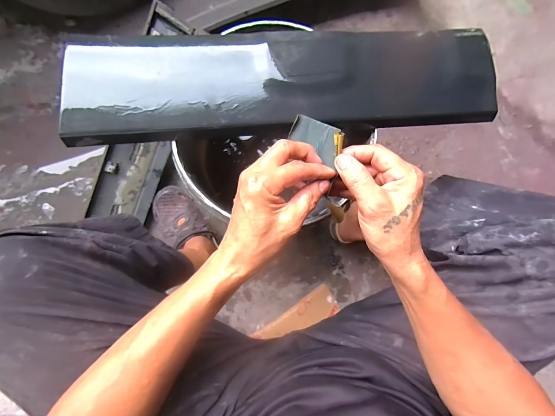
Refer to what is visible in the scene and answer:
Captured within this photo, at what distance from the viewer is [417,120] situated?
40.9 centimetres

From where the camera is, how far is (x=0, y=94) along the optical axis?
2.261 ft

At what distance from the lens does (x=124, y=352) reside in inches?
9.62

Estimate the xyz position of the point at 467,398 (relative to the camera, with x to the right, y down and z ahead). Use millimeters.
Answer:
(196, 195, 275)

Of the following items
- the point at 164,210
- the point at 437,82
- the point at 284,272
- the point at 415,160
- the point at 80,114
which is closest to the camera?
the point at 80,114

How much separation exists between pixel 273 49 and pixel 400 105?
19.8cm

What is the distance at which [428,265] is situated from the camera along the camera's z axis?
26.7cm

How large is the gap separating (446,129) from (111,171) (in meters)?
0.965

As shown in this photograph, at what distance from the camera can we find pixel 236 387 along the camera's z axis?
0.357m

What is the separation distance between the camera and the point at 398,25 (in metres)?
0.841

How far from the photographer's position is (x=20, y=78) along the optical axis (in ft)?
2.339

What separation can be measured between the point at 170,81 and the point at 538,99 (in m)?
1.190

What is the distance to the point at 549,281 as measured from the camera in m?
0.329

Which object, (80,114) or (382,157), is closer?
(382,157)

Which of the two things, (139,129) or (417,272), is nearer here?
(417,272)

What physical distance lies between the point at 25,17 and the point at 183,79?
71.3 cm

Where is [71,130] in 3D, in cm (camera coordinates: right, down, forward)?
(-25.0, -9.4, 32.5)

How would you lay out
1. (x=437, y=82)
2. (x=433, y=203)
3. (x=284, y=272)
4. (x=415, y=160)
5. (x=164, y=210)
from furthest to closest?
(x=415, y=160) → (x=284, y=272) → (x=164, y=210) → (x=433, y=203) → (x=437, y=82)

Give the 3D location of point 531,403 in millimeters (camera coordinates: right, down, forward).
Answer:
(246, 189, 258)

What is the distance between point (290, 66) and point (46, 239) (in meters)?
0.361

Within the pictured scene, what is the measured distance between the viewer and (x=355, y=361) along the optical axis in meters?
0.338

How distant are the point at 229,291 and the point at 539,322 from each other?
37.8 cm

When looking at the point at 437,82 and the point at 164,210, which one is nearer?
the point at 437,82
